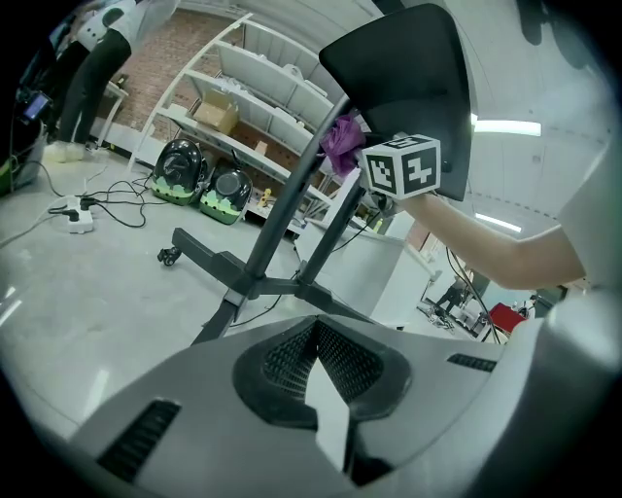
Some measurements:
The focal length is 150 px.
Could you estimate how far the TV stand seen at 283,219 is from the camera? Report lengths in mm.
307 millimetres.
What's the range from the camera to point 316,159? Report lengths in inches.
Roughly 11.1 inches from the viewpoint.
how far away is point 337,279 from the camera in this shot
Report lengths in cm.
Maybe 72.9 centimetres.
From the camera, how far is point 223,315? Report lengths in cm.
I'd estimate 20.6 centimetres.
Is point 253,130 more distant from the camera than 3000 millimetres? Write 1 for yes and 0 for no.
0
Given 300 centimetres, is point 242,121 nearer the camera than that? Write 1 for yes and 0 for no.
1
